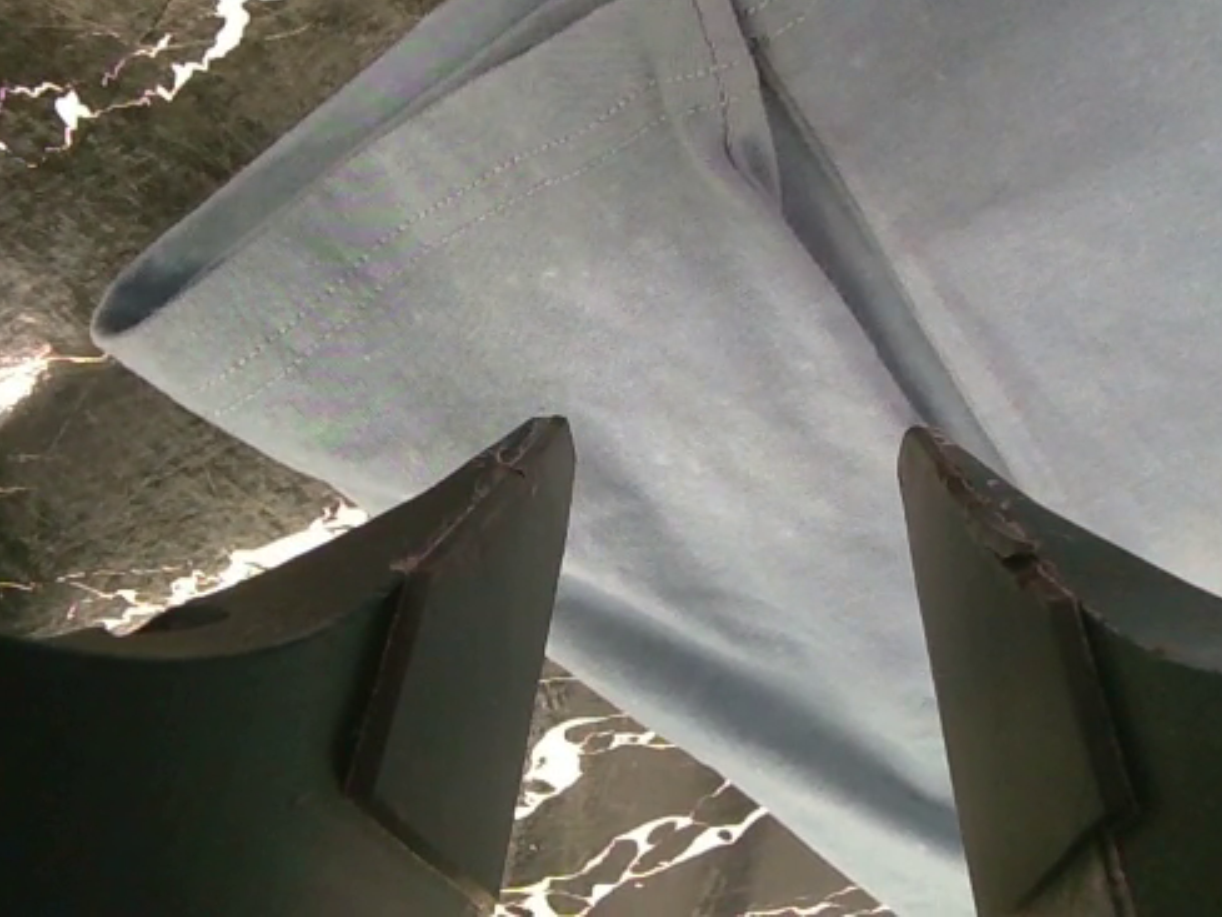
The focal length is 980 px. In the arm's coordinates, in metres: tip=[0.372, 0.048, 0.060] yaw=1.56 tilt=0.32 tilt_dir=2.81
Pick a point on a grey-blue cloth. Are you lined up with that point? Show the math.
Grey-blue cloth: at (1048, 91)
Going straight down, the gripper lands at: (713, 293)
Error right in the image ≈ 0.060 m
Error up in the image ≈ 0.040 m
Image right, in the arm's axes = (cos(yaw), sin(yaw)) = (cos(1.56), sin(1.56)) = (0.011, 1.000)
Image up, in the arm's axes = (-sin(yaw), cos(yaw)) = (-1.000, 0.011)
Move = error right × image right + error up × image up = 0.060 × (0.011, 1.000) + 0.040 × (-1.000, 0.011) = (-0.039, 0.060) m
New position = tip + move = (0.372, 0.048) + (-0.039, 0.060) = (0.333, 0.108) m
Length of the move = √((-0.039)² + 0.060²) = 0.072 m
Lined up (within 0.02 m)? 0.072 ≥ 0.02, so no
